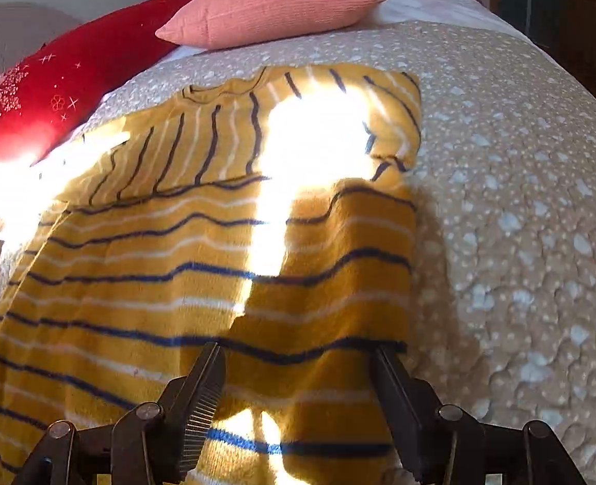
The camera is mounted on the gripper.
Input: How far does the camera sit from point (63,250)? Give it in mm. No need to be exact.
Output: 233 mm
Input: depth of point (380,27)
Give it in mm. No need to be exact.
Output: 495 mm
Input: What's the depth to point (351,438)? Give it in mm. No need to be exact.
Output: 103 mm
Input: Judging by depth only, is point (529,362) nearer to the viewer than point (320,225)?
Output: Yes
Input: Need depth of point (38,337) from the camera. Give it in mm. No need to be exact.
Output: 181 mm
